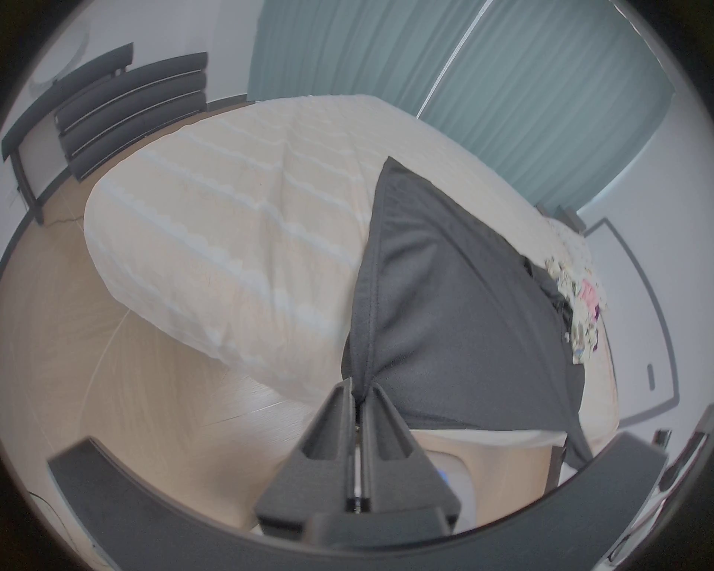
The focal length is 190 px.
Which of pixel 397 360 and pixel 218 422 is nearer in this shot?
pixel 397 360

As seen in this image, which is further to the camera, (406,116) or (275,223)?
(406,116)

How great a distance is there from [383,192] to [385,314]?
7.90 inches

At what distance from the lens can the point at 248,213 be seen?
18.3cm

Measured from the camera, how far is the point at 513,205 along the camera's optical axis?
673mm

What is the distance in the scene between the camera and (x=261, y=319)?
5.85 inches

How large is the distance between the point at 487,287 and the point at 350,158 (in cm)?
31.6

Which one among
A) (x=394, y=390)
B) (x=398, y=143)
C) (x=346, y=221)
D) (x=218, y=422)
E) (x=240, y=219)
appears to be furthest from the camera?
(x=398, y=143)

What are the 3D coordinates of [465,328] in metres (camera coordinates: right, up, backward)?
(0.129, -0.051, -0.208)

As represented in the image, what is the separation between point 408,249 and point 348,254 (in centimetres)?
7.5

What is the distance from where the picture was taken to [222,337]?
0.493 feet

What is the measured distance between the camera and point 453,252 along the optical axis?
264 mm

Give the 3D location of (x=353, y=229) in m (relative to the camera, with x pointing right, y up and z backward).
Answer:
(-0.002, 0.066, -0.225)

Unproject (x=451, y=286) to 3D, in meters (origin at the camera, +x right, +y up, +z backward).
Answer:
(0.122, -0.001, -0.232)

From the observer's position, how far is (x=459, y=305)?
8.71 inches

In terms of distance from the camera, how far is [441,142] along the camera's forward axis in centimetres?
73.3

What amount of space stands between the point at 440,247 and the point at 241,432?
56.8 cm

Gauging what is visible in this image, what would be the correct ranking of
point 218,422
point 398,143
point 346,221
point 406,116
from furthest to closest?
point 406,116 > point 398,143 > point 218,422 > point 346,221

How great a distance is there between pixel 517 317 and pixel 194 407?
68.6 cm

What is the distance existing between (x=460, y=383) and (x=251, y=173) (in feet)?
1.163

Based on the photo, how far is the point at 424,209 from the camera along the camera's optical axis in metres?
0.285

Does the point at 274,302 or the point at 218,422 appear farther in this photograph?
the point at 218,422

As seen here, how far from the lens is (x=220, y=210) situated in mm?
172
